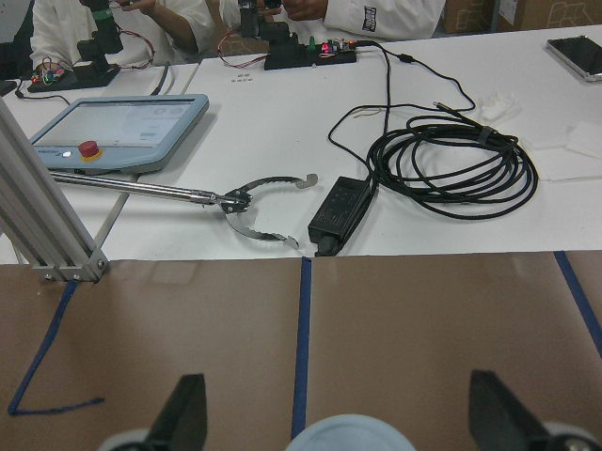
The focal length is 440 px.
Along the camera's viewing axis, point (135, 207) is 655 mm out.
Point (378, 243) appears at a camera distance of 549 mm.
Point (468, 67) sits 843 mm from the camera.
Comparing point (392, 18) with point (203, 53), the object at greater depth is point (203, 53).
